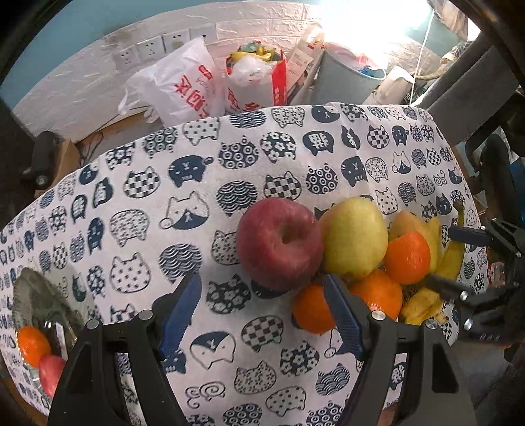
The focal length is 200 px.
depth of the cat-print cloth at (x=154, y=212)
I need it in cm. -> About 17.5cm
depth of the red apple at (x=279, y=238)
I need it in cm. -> About 13.7cm
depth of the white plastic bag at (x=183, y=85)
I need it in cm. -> About 43.4cm
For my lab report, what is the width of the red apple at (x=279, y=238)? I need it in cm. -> About 6.4cm
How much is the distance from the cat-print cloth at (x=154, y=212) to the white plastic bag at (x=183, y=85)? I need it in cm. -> About 46.5cm
